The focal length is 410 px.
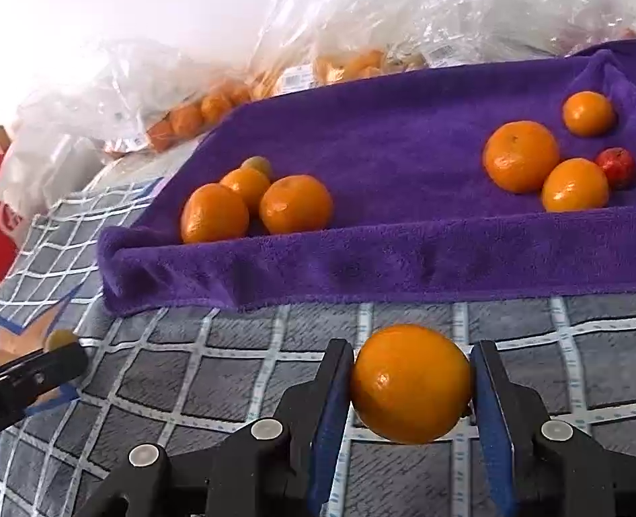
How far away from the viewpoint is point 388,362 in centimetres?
10.3

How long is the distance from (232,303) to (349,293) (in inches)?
2.49

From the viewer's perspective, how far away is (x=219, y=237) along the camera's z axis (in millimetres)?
230

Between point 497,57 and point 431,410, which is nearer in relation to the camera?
point 431,410

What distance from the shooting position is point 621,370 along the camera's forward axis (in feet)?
0.382

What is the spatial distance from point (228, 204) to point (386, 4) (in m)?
0.285

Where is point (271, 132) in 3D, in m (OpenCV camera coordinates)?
(-0.042, -0.107, 0.344)

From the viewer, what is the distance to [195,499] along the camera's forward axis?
7.1 centimetres

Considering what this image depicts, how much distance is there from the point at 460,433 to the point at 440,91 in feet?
0.874

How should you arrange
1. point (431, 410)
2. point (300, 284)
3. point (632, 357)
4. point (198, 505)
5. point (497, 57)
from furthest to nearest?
point (497, 57) > point (300, 284) > point (632, 357) > point (431, 410) > point (198, 505)

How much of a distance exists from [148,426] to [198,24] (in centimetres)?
52.7

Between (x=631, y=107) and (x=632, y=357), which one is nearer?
(x=632, y=357)

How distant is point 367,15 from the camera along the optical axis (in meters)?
0.373

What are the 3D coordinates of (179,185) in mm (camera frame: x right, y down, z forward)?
(-102, -51, 287)

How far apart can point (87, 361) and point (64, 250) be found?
0.218 m

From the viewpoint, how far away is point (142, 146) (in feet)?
1.489

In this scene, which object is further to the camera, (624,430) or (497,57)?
(497,57)

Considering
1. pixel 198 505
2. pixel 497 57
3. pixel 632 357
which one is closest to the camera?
pixel 198 505

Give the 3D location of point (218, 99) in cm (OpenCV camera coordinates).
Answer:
(-12.8, -18.7, 46.8)

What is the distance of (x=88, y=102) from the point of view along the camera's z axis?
0.378 metres

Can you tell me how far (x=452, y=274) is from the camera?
0.164 m

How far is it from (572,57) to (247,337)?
310 millimetres

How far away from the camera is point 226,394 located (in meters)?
0.177
